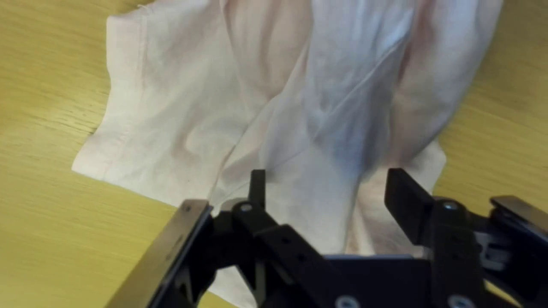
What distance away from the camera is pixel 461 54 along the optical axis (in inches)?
5.99

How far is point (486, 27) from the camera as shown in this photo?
15.0 cm

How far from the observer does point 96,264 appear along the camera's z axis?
263 mm

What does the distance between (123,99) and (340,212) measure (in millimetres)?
147

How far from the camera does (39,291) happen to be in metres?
0.28

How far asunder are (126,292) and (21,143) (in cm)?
19.4

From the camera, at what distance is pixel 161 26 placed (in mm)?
172

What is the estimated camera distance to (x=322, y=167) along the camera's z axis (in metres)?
0.17

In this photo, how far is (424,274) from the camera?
0.292 ft

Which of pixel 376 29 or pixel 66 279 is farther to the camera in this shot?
pixel 66 279

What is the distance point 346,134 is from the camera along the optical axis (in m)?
0.16

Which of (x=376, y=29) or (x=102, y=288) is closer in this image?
(x=376, y=29)

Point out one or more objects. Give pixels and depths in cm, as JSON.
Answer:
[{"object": "shirt", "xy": [171, 124], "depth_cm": 20.1}]

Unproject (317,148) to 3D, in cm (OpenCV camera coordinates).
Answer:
(2.3, -0.3, 16.5)

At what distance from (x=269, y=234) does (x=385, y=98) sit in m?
0.10

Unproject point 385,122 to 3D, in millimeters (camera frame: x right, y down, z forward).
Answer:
(59, -17, 168)

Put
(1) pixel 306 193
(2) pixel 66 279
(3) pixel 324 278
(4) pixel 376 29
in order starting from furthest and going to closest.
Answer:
(2) pixel 66 279 > (1) pixel 306 193 > (4) pixel 376 29 > (3) pixel 324 278

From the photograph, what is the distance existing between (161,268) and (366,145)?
0.12 m
